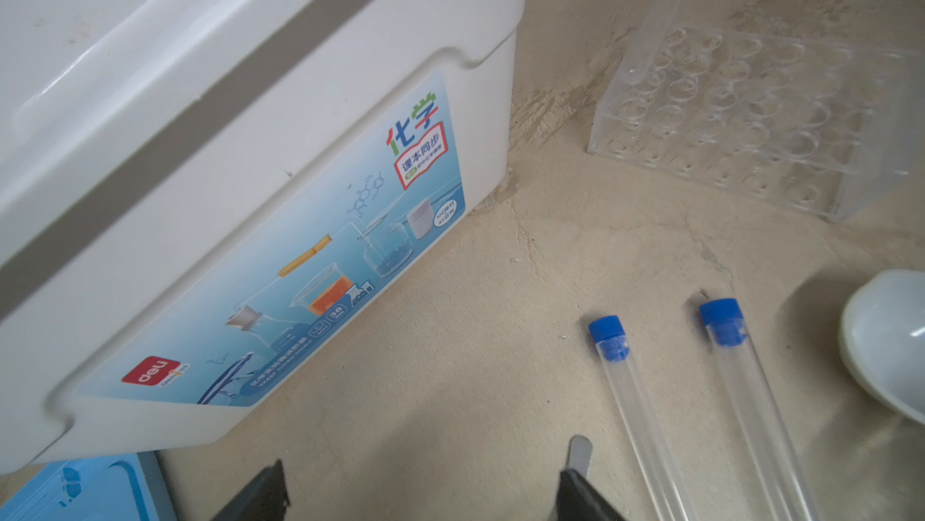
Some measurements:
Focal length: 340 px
Operator: Please say whether the white bin at x=199, y=157 appears left or right of the test tube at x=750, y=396 in the photo.
Robot: Left.
Operator: Judging by depth from the camera, is the white bin at x=199, y=157 farther or closer than the test tube?
Robot: Closer.
Operator: Starting from the test tube, which way in the image do you go to reach the white bin at x=199, y=157: up or down?
Robot: Up.
